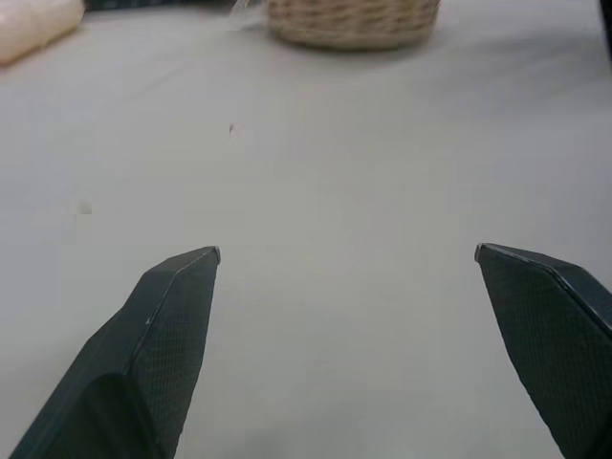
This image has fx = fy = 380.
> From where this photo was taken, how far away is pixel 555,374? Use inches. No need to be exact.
3 in.
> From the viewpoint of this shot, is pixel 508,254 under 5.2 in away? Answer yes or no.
Yes.
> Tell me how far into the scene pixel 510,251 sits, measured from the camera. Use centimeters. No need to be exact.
9 cm.
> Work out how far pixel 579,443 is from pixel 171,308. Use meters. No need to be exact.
0.08 m.
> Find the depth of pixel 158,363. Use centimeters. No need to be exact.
6 cm.
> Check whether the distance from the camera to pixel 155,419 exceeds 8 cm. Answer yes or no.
No.
